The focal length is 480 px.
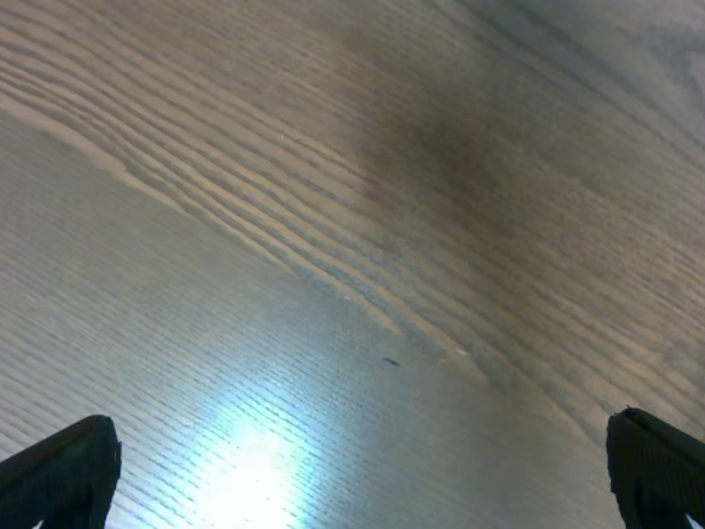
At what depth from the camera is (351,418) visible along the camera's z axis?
297 millimetres

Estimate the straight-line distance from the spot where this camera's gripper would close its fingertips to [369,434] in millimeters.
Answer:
214

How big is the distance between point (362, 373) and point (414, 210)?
10.8 centimetres

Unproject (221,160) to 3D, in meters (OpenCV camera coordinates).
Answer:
(-0.082, -0.065, 0.305)

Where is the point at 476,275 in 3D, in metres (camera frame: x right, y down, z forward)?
(0.079, 0.007, 0.300)

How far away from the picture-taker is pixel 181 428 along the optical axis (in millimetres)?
297

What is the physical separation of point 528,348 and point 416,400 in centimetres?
7.8

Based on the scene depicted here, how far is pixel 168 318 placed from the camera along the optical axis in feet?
0.987

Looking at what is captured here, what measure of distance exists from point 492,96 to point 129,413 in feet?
0.997

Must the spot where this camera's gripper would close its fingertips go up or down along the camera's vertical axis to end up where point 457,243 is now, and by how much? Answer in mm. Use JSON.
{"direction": "up", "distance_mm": 47}

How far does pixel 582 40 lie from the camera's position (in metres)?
0.307

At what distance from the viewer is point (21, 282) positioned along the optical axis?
0.993 ft

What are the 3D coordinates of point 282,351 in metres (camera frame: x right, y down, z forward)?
(-0.043, 0.054, 0.299)

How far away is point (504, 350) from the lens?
0.977ft

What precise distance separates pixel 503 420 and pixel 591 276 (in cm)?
10.8

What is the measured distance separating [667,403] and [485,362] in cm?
12.3

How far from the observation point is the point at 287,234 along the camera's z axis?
0.993 ft

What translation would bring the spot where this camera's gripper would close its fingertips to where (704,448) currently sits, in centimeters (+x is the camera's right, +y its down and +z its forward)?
(5.2, -0.4, -2.3)

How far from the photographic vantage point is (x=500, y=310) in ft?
0.981

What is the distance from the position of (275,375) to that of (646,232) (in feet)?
0.842

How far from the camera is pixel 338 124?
30.6cm

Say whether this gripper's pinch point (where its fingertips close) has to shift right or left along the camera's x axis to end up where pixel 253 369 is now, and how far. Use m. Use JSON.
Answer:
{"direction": "left", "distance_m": 0.065}
